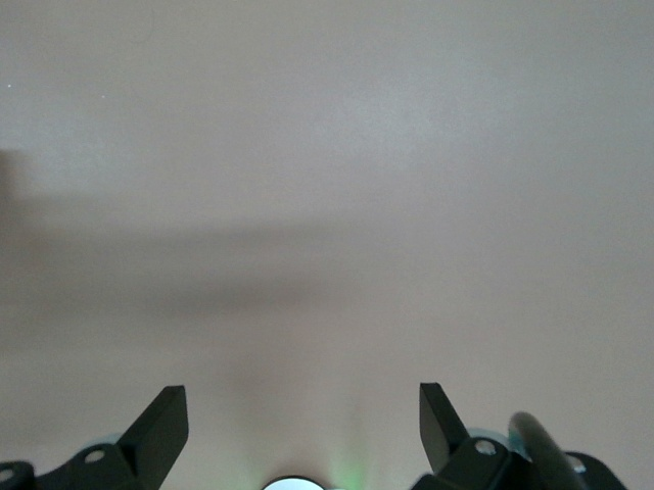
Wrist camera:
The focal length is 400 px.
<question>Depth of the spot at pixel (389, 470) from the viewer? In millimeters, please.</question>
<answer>About 711 millimeters from the camera.</answer>
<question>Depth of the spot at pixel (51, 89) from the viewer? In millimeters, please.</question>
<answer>About 588 millimeters from the camera.</answer>
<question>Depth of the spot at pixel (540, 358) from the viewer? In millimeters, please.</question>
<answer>About 658 millimeters from the camera.</answer>
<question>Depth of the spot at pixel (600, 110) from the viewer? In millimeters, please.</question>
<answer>About 576 millimeters from the camera.</answer>
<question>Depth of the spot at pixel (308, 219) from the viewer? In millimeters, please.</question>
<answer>About 620 millimeters from the camera.</answer>
